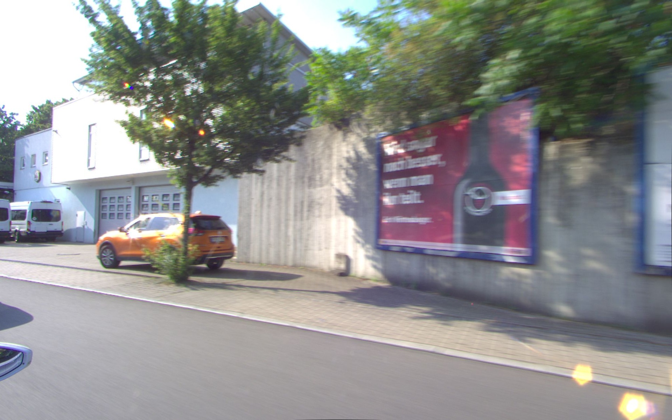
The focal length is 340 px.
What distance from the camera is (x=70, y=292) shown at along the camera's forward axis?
7007 millimetres

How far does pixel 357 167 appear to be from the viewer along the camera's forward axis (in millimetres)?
9388

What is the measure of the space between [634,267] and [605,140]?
1.73 m

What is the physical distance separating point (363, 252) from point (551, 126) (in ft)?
16.4

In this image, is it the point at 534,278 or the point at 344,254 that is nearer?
the point at 534,278

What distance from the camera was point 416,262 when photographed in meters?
7.54

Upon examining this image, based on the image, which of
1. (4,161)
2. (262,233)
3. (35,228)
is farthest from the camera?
(4,161)

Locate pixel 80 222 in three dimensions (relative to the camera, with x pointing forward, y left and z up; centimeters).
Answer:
(2419, 1801, -40)

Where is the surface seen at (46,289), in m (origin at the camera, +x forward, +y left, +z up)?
(7.25, 6.13, -1.50)

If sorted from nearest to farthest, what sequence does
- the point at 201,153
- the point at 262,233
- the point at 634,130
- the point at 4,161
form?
the point at 634,130
the point at 201,153
the point at 262,233
the point at 4,161

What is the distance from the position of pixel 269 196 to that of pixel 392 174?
18.0 feet

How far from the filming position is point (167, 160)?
8.10 m

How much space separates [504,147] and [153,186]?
19581 millimetres

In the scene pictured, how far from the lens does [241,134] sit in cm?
767

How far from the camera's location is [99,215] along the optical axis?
2324cm

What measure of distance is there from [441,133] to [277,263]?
7.07 m

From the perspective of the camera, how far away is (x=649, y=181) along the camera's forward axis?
451 cm

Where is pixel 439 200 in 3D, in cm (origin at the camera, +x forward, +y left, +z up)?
(702, -210, 32)

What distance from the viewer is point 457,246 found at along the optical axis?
664 cm

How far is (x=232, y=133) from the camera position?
7715 millimetres

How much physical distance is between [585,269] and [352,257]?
5.42m

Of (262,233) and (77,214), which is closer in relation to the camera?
(262,233)
